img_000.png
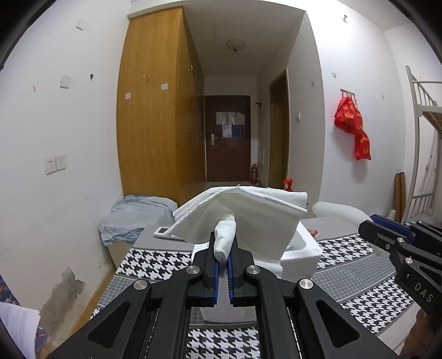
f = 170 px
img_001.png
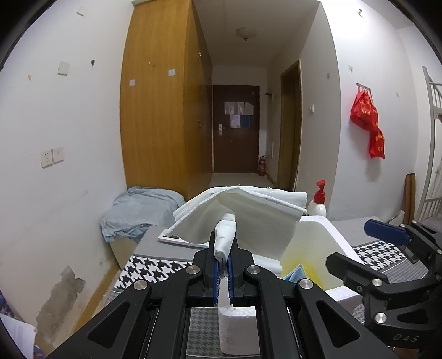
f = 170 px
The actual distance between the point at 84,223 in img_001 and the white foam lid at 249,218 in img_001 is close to 1.2 m.
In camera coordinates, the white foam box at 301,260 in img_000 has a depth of 0.2 m.
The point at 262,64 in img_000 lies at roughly 2.5 m from the camera.
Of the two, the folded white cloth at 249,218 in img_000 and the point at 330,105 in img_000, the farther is the point at 330,105 in img_000.
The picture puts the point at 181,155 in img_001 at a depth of 1.3 m.
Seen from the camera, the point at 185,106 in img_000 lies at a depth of 1.6 m.
